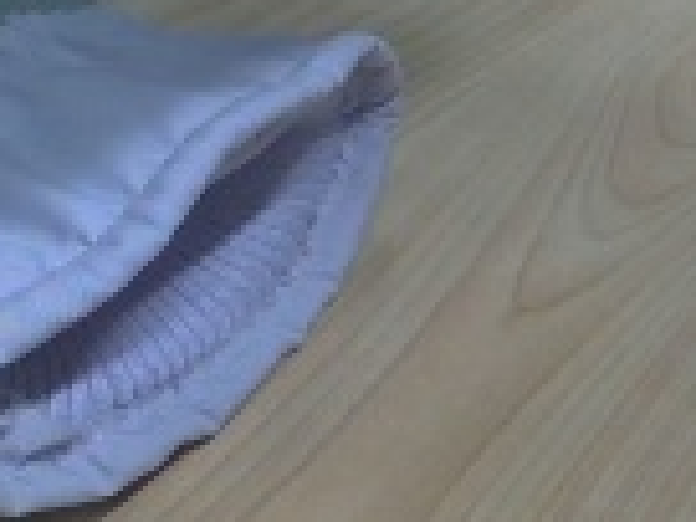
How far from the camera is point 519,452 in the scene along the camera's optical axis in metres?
0.176

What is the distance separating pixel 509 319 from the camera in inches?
7.93

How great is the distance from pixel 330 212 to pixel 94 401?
0.059 metres

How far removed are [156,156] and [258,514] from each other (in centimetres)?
5.4

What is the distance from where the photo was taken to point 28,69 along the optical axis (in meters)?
0.181

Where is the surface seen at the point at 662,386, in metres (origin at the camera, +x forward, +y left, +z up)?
(0.194, -0.052, -0.021)

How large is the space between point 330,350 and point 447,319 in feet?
0.078

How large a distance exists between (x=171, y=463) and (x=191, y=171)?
4.3 centimetres

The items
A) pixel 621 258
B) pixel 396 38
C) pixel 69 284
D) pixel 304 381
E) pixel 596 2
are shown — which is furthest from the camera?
pixel 596 2

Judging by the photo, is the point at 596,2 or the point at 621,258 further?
the point at 596,2

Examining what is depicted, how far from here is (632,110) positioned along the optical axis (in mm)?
269

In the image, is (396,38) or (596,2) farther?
(596,2)

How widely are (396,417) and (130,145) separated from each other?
59 millimetres

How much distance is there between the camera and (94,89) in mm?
175

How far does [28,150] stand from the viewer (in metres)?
0.163

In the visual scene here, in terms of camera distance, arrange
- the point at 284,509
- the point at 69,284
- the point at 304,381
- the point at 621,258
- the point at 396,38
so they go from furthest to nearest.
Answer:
the point at 396,38 → the point at 621,258 → the point at 304,381 → the point at 284,509 → the point at 69,284

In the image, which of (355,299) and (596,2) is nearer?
(355,299)

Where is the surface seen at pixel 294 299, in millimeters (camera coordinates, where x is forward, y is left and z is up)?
(186, 10, -7)

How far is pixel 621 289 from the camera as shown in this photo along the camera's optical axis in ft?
0.702

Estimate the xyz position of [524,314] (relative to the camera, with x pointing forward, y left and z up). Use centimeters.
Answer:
(20.4, -3.1, -1.0)

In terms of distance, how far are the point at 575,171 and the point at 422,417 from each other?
0.285ft

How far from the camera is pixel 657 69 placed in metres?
0.288

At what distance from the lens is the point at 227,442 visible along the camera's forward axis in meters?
0.168
